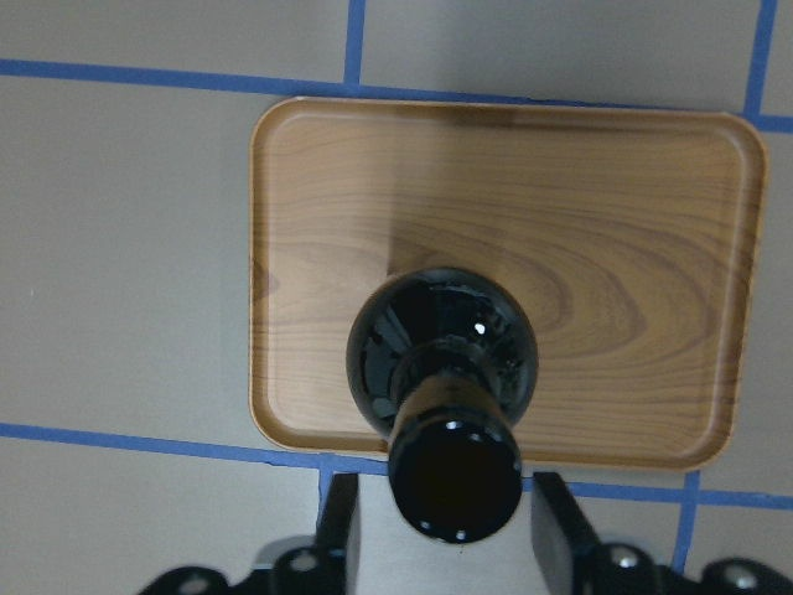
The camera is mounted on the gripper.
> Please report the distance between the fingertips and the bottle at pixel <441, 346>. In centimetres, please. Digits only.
5.0
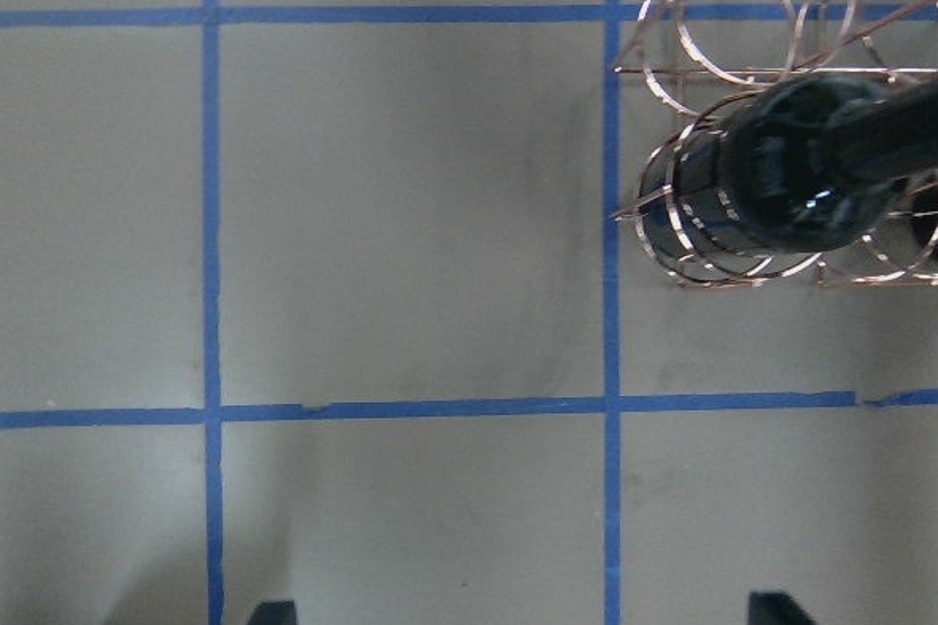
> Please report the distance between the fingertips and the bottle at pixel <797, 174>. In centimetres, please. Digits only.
20.2
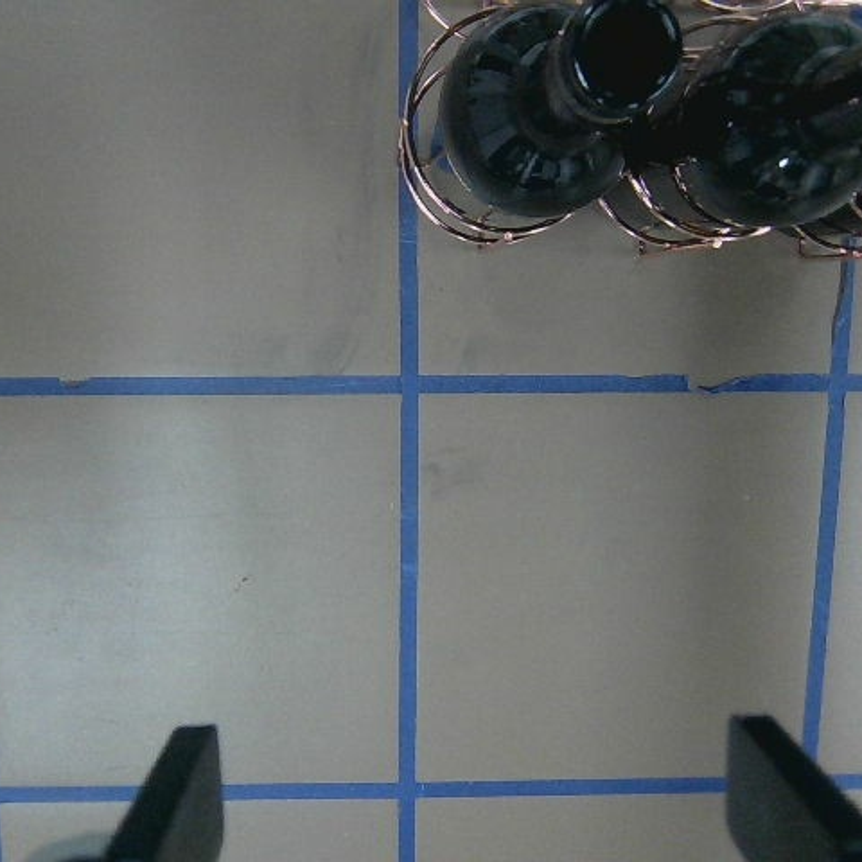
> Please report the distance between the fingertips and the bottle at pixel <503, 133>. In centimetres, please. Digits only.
19.4
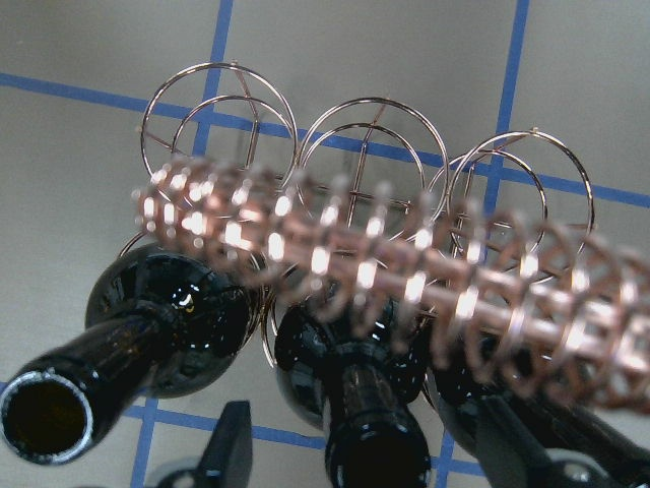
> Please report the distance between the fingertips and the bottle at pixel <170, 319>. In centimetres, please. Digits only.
8.3
